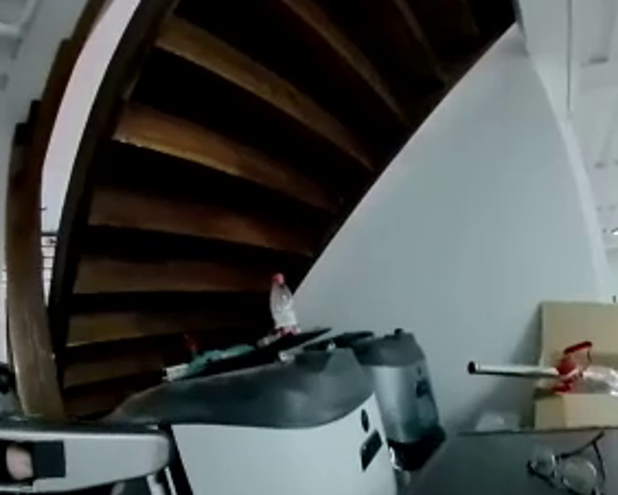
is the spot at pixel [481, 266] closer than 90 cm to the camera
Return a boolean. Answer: false
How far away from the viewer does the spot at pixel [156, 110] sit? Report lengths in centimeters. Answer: 107.5
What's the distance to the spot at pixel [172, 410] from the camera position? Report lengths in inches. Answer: 21.4
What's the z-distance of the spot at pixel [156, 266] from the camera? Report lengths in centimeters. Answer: 138.7
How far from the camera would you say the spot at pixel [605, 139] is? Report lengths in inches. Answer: 100.8
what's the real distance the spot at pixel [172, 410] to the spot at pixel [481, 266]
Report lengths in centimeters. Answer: 143.1
